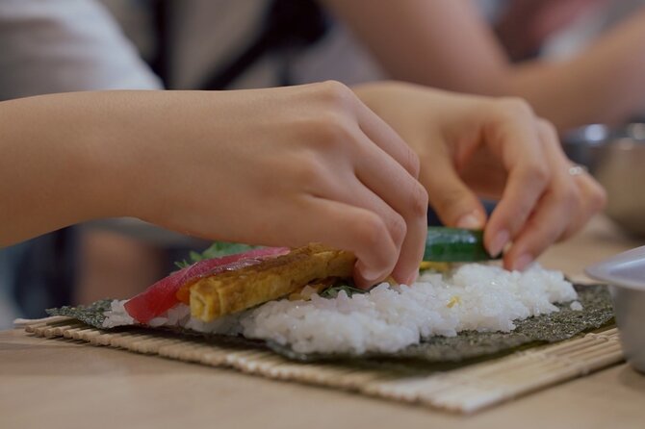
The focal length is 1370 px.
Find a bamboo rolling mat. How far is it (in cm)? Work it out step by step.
Location: (371, 379)
Opposite edges: (29, 331), (621, 360)
Span in the image = √((621 − 29)² + (360 − 331)²) = 593 px
Actual span ≈ 25.7 cm
Distance from the camera = focal length × actual span ÷ span in the image = 1370 × 25.7 ÷ 593 = 59.4 cm
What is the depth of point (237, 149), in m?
0.62
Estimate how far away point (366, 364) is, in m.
0.58
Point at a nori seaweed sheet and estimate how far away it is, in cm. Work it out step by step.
Location: (432, 346)
Opposite edges: (47, 312), (609, 323)
Span in the image = √((609 − 47)² + (323 − 312)²) = 562 px
Actual span ≈ 25.6 cm
Distance from the camera = focal length × actual span ÷ span in the image = 1370 × 25.6 ÷ 562 = 62.4 cm
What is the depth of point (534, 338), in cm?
63.2
